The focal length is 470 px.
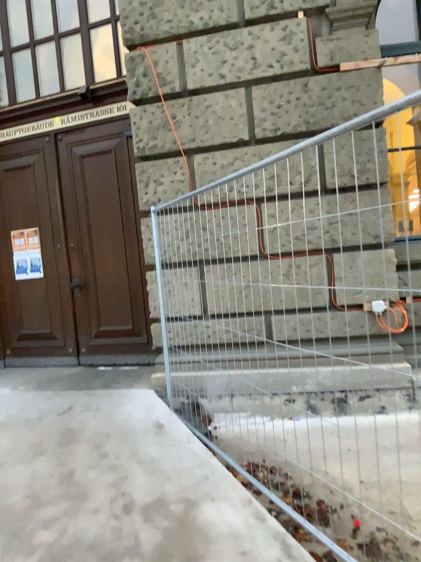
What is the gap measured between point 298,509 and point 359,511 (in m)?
0.73

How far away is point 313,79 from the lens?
3.99 metres

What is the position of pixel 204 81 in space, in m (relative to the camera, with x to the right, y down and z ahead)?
(-0.05, -1.73, 4.17)

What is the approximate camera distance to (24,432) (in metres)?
3.65

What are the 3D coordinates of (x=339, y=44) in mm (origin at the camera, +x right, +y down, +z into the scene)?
(1111, -1965, 3967)

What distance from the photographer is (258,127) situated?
4090 millimetres

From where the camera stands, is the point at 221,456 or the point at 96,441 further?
the point at 96,441

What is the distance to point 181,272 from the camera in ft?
11.3

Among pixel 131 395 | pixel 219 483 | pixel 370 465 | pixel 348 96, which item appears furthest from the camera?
pixel 131 395

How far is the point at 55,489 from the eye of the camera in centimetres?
272

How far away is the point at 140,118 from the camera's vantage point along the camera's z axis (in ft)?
14.2

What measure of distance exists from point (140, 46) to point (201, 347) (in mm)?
2805

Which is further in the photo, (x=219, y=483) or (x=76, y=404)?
(x=76, y=404)

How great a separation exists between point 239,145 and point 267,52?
2.68ft

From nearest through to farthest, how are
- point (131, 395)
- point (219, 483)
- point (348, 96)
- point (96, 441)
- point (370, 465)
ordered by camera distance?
point (219, 483)
point (370, 465)
point (96, 441)
point (348, 96)
point (131, 395)

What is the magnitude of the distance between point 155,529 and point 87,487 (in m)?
0.62

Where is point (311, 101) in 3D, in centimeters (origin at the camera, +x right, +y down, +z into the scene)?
(87, -149, 400)

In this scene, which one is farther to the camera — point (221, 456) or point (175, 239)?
point (175, 239)

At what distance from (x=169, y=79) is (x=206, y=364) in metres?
2.61

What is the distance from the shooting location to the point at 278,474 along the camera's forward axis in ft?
9.62

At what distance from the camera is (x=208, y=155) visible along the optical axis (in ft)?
13.7

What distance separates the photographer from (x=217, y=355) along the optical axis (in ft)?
10.6

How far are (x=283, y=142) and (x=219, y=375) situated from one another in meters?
2.08
